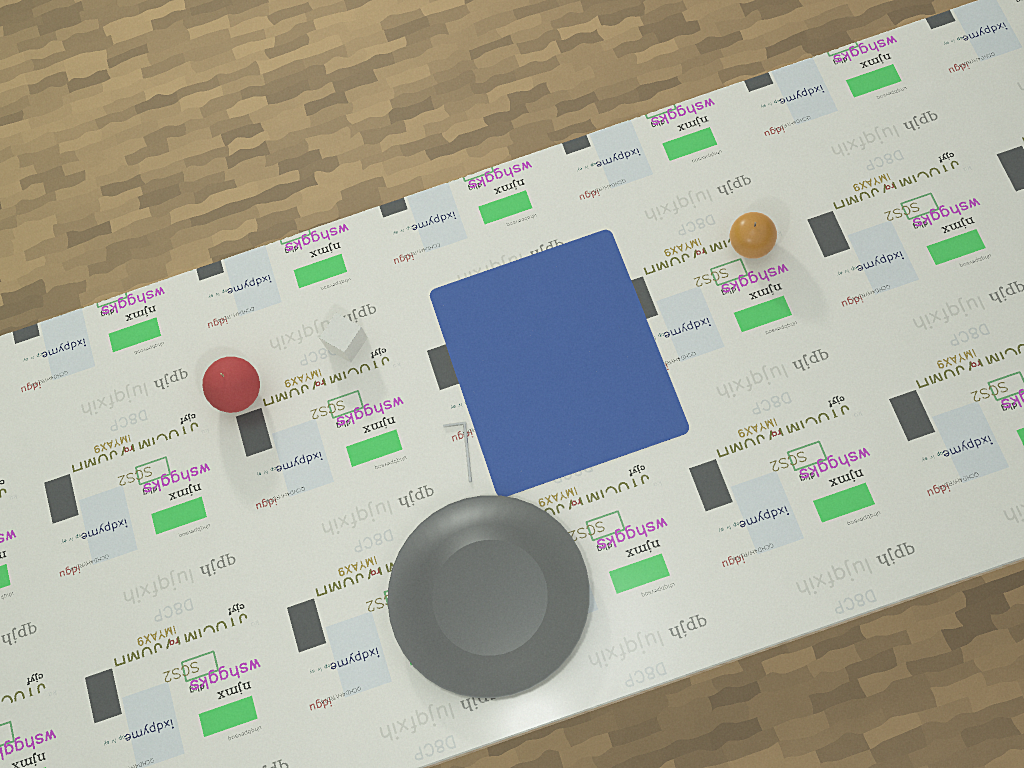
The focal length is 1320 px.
Estimate depth: the hex key located at (x=466, y=445).
Approx. 1.8 m.
Distance from the block located at (x=343, y=337) to pixel (x=783, y=121)?
Approx. 0.7 m.
I wonder if pixel (x=924, y=630) is further away from the camera than the plate located at (x=488, y=596). Reply YES or NO.
YES.
Any idea how far the hex key located at (x=466, y=445) is from the plate located at (x=488, y=596)?
Approx. 0.2 m.
Given 3 m, is pixel (x=783, y=121) nearer the camera than that? Reply YES or NO.
YES.
depth from camera for the block located at (x=343, y=337)
Approx. 1.8 m.
Quick one: depth of pixel (x=294, y=221)?
Approx. 3.0 m.
Need depth of pixel (x=461, y=523) from the camera.
Approx. 1.8 m.
